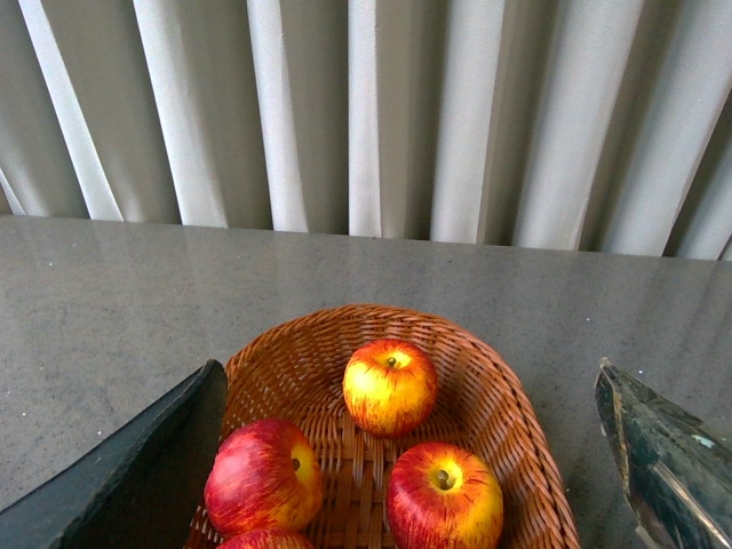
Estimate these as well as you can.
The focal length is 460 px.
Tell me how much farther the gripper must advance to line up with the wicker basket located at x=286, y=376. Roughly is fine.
23 centimeters
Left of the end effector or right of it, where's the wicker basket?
left
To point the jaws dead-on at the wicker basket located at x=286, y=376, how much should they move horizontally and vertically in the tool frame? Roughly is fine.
8 centimeters left, 20 centimeters down
